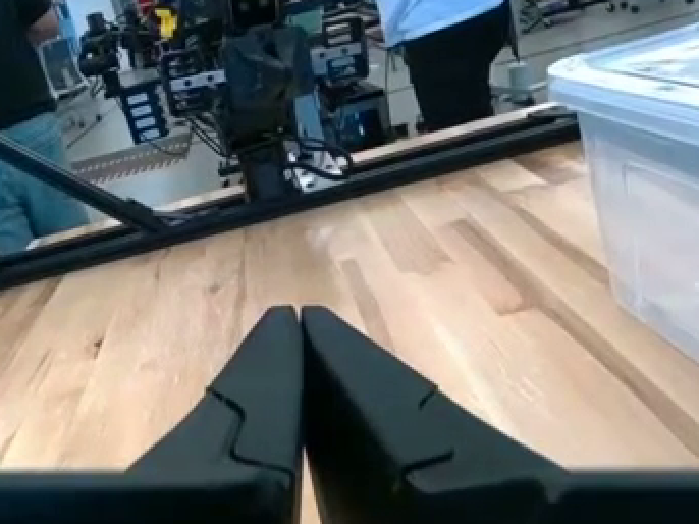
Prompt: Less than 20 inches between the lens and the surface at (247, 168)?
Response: No.

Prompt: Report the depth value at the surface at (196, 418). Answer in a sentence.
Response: Measured from the camera, the surface at (196, 418) is 2.6 inches away.

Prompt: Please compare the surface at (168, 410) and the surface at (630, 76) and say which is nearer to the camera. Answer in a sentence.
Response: Between the surface at (630, 76) and the surface at (168, 410), the nearer to the camera turns out to be the surface at (630, 76).

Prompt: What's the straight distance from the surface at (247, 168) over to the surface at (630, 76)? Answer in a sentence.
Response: The surface at (630, 76) lies at a distance from the surface at (247, 168) of about 18.5 inches.

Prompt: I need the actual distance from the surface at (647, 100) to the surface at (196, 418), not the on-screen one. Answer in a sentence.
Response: The surface at (647, 100) and the surface at (196, 418) are 12.6 inches apart.

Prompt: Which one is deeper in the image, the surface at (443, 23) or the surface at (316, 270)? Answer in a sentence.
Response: Between the surface at (443, 23) and the surface at (316, 270), the one that lies farther from the camera is the surface at (443, 23).

